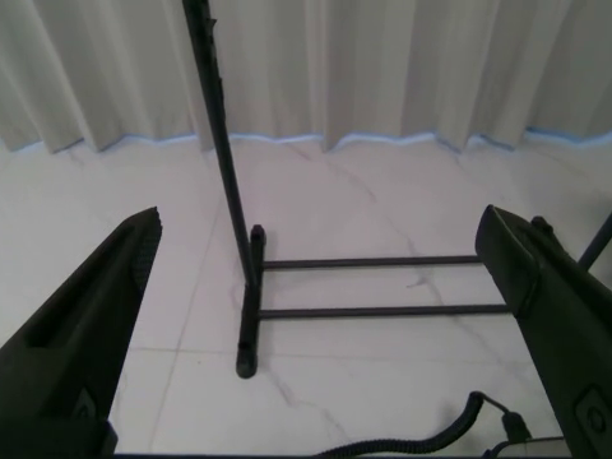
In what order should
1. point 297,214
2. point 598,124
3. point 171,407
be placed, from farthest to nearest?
1. point 598,124
2. point 297,214
3. point 171,407

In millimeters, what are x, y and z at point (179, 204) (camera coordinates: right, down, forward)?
(-368, -72, 1192)

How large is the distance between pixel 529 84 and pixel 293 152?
27.95 inches

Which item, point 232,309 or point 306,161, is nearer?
point 232,309

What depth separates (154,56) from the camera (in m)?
1.234

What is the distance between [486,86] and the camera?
122.0 centimetres

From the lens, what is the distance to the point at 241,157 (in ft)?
4.408

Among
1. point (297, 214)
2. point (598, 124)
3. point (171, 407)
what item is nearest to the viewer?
point (171, 407)

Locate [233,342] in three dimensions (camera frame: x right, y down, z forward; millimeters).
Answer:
(-151, 238, 867)

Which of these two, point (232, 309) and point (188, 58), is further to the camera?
point (188, 58)

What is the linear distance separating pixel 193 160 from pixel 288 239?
492mm

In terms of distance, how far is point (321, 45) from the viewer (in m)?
1.161

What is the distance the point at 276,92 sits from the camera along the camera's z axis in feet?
4.253

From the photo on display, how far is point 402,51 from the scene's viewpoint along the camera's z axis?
46.90 inches

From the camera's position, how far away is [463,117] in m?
1.272

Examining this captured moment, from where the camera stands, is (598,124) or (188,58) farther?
(598,124)

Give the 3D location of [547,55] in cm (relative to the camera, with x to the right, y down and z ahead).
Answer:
(64.3, -46.4, 112.9)

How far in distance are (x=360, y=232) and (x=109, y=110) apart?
0.938 metres

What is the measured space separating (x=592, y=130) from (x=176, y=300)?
1.338 m

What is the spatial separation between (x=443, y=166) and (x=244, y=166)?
617 millimetres

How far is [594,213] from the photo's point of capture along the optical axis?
3.722ft

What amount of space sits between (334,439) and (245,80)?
1.034 m

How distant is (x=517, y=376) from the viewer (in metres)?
0.809
